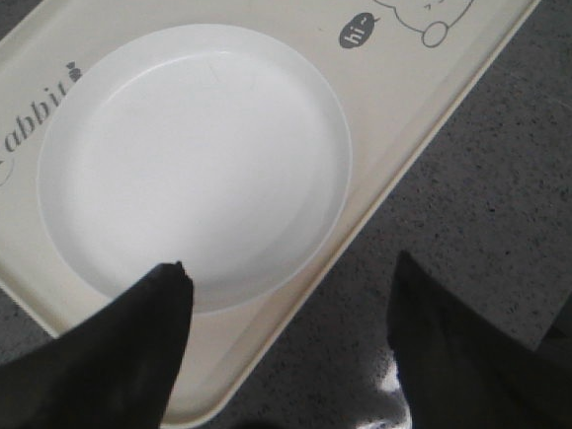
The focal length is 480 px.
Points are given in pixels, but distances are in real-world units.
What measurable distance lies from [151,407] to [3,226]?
0.250m

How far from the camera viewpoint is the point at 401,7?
32.1 cm

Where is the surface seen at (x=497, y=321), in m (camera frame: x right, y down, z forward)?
(0.114, 0.058, 0.267)

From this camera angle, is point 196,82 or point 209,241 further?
point 196,82

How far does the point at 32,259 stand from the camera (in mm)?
293

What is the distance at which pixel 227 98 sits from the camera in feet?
1.014

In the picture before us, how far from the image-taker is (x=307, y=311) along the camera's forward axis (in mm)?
276

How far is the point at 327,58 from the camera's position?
0.315 meters

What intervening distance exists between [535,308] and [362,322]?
0.094 meters

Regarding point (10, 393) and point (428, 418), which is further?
point (428, 418)

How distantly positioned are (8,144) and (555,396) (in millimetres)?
335

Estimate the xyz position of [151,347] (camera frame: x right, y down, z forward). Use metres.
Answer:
(-0.026, 0.026, 0.096)

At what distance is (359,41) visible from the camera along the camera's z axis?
31.7 centimetres

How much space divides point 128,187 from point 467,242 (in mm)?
204

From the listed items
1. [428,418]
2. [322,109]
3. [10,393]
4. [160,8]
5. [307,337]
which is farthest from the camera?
[160,8]

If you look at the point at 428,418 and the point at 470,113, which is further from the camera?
the point at 470,113

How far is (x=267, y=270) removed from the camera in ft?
0.903

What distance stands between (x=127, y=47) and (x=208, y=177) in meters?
0.099

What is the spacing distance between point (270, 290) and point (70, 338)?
0.184m

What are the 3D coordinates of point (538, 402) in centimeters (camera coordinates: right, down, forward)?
(3.4, 2.5, 6.6)

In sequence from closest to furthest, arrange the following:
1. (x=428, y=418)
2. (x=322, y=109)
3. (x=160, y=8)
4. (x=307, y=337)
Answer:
1. (x=428, y=418)
2. (x=307, y=337)
3. (x=322, y=109)
4. (x=160, y=8)

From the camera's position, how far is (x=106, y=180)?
30.0 centimetres

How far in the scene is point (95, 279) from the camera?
274mm
